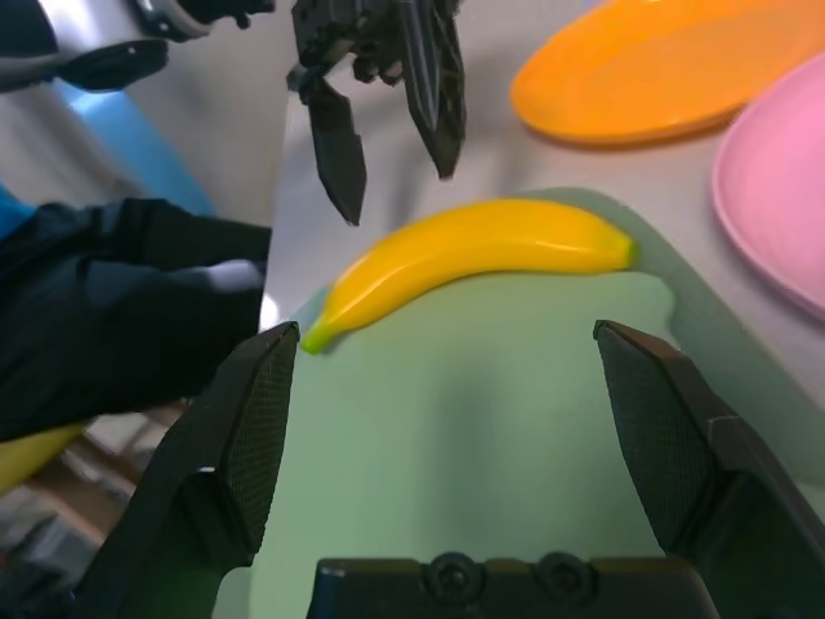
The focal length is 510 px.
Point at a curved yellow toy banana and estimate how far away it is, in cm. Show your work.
Pixel: (513, 232)
Edge pixels: (327, 296), (603, 221)
Size in the image = √((603 − 327)² + (296 − 221)²) = 286 px
Physical size ≈ 14.3 cm
Depth = focal length × physical size / size in the image = 510 × 14.3 / 286 = 25.5 cm
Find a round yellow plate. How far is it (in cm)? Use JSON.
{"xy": [646, 70], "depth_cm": 31.8}
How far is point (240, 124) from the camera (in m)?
1.222
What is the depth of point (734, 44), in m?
0.292
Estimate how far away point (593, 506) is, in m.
0.158
